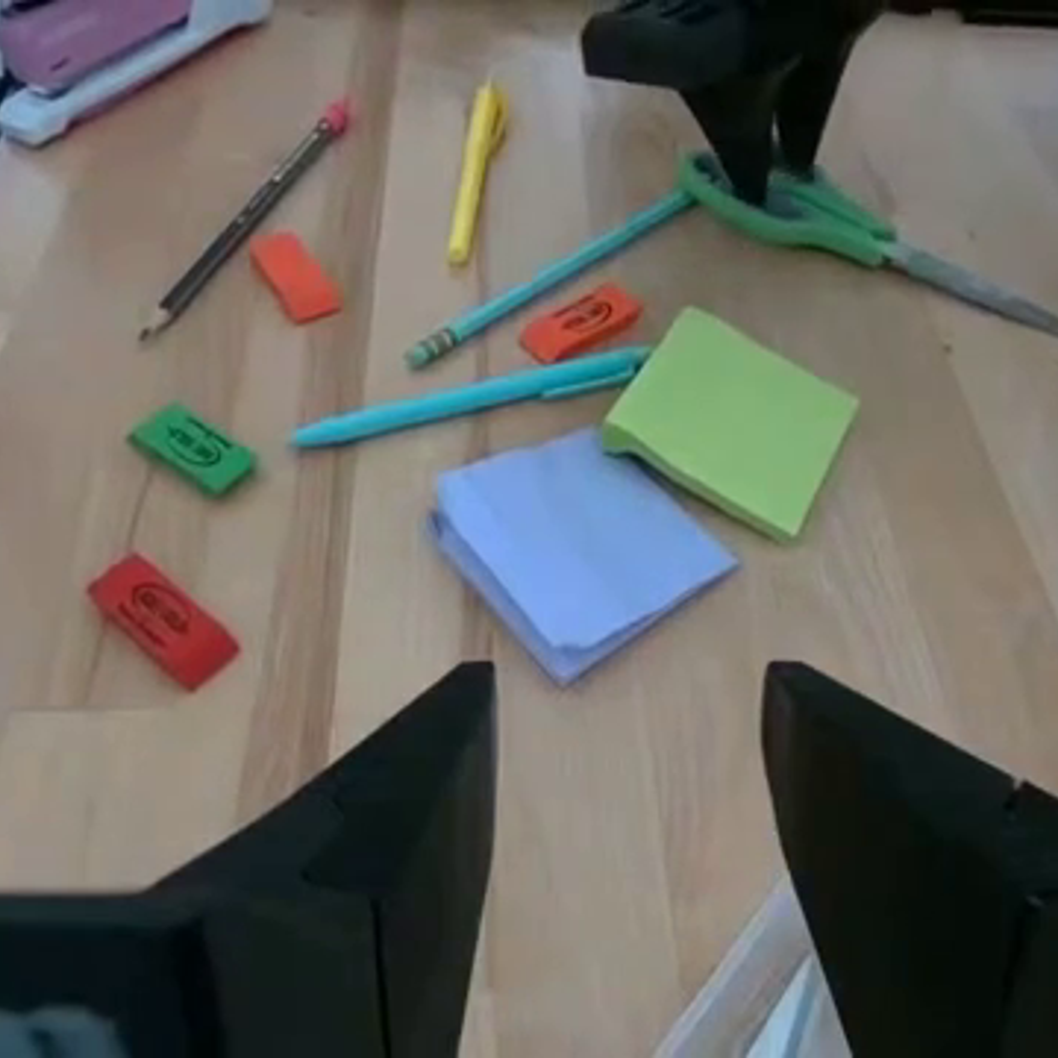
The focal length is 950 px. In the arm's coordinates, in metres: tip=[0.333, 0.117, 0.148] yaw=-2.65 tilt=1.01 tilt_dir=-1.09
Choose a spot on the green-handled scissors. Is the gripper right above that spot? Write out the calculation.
Green-handled scissors: at (809, 218)
Spot straight below the gripper: (568, 997)
Offset right in the image ~ 0.111 m
Offset up in the image ~ 0.309 m
Image right, in the arm's axes = (cos(yaw), sin(yaw)) = (cos(-2.65), sin(-2.65)) = (-0.882, -0.472)
Image up, in the arm's axes = (-sin(yaw), cos(yaw)) = (0.472, -0.882)
Move = offset right * image right + offset up * image up = 0.111 * (-0.882, -0.472) + 0.309 * (0.472, -0.882) = (0.048, -0.325) m
Goal = tip + move = (0.333, 0.117) + (0.048, -0.325) = (0.381, -0.208) m
Distance to move = sqrt(0.048**2 + (-0.325)**2) = 0.329 m
Lined up (within 0.02 m)? 0.329 >= 0.02, so no
